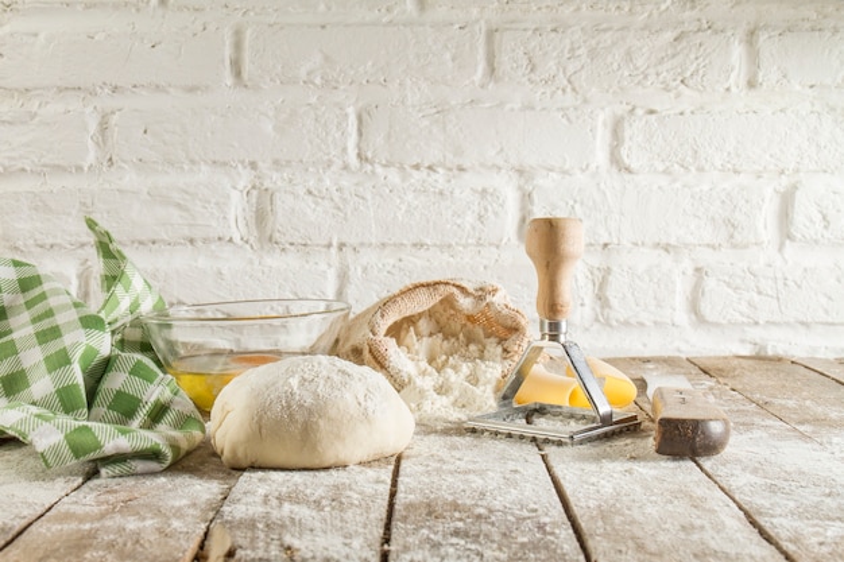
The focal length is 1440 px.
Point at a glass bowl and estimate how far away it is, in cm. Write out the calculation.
Position in the image: (237, 340)
Endpoints: (157, 353), (348, 316)
Apparent size = sqrt((348 - 157)**2 + (353 - 316)**2) = 195 px
Physical size ~ 12.3 cm
Distance from the camera = focal length * physical size / apparent size = 1440 * 12.3 / 195 = 90.8 cm
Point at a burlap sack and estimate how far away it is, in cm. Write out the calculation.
Position in the image: (419, 301)
Endpoints: (337, 341), (519, 310)
Apparent size = sqrt((519 - 337)**2 + (341 - 310)**2) = 185 px
Physical size ~ 12.1 cm
Distance from the camera = focal length * physical size / apparent size = 1440 * 12.1 / 185 = 94.2 cm
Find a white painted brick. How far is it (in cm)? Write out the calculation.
Position in the image: (390, 209)
Endpoints: (258, 209), (508, 206)
Apparent size = sqrt((508 - 258)**2 + (209 - 206)**2) = 250 px
Physical size ~ 19.6 cm
Distance from the camera = focal length * physical size / apparent size = 1440 * 19.6 / 250 = 112.9 cm
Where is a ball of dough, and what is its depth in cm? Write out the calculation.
Position in the image: (308, 415)
Endpoints: (211, 421), (410, 413)
Apparent size = sqrt((410 - 211)**2 + (421 - 413)**2) = 199 px
Physical size ~ 10.9 cm
Distance from the camera = focal length * physical size / apparent size = 1440 * 10.9 / 199 = 78.9 cm
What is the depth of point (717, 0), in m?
1.14
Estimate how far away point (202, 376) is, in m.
0.90
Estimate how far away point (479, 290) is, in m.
0.94
